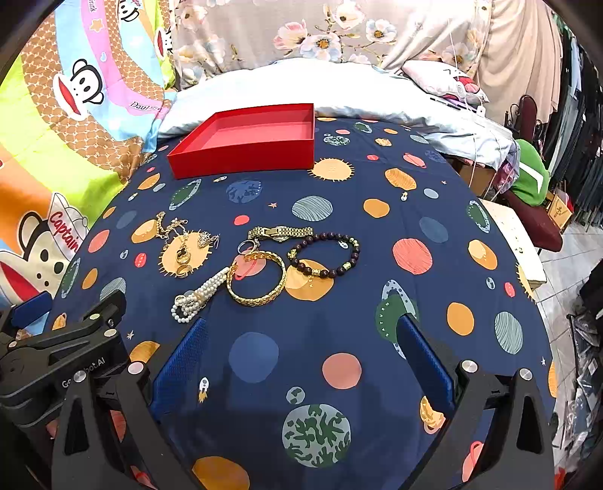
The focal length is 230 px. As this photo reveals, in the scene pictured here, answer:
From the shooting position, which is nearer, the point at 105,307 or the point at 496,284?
the point at 105,307

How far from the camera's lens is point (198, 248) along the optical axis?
0.814 ft

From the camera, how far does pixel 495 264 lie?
0.216 metres

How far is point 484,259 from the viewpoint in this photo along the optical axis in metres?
0.222

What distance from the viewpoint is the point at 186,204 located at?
0.302m

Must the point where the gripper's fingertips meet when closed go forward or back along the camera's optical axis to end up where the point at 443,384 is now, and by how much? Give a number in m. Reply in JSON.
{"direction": "back", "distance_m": 0.066}

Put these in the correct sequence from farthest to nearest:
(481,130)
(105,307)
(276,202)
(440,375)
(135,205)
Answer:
(481,130) > (135,205) > (276,202) > (105,307) > (440,375)

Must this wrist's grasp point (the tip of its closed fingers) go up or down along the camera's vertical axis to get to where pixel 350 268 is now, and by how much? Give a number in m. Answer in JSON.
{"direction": "up", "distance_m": 0.022}

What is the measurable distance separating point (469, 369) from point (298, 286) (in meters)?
0.165

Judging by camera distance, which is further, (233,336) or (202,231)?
(202,231)

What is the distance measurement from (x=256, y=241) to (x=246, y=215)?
2.01 inches

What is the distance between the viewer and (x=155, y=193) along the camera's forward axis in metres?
0.333

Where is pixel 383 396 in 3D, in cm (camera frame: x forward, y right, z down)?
(14.7, 6.1, 10.9)

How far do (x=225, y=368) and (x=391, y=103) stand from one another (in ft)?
2.370

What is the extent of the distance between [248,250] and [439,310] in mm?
201

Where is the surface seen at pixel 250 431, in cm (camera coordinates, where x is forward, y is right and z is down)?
(13.3, -3.9, 13.1)

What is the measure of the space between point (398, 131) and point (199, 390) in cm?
59.7

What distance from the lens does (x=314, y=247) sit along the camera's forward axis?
24.3cm

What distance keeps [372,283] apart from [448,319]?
0.273ft

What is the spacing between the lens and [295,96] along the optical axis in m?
0.552

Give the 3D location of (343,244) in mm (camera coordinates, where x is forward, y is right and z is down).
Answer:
(244, 43, -10)

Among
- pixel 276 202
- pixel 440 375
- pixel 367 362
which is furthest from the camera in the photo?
pixel 276 202

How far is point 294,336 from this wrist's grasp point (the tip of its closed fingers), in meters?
0.063

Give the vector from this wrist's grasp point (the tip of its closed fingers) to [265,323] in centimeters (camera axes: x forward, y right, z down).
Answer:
(6.2, -3.3, 2.3)

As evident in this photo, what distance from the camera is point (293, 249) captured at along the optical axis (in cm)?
23.5

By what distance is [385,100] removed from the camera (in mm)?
558

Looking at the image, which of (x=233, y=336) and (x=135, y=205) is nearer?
(x=233, y=336)
